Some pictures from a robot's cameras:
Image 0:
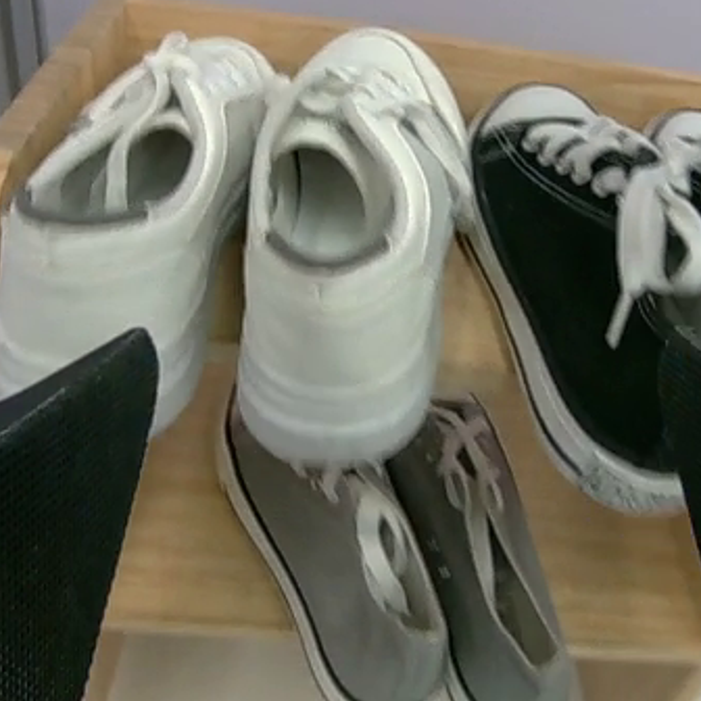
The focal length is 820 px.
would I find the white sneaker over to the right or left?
Left.
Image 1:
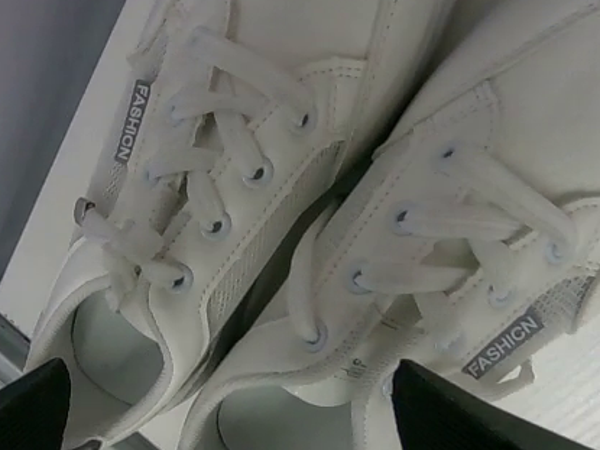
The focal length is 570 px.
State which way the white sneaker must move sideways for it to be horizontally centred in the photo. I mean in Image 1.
Left.
